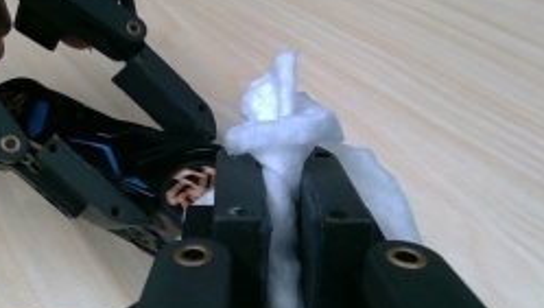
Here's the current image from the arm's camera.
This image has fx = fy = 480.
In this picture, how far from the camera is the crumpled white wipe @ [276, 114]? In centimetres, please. 10 centimetres
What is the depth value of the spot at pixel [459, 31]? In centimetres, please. 27 centimetres
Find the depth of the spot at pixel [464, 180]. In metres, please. 0.21 metres
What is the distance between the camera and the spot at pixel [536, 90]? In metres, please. 0.23 metres
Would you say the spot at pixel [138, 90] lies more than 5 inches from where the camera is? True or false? true
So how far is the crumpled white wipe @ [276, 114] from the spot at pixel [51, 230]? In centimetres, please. 15 centimetres
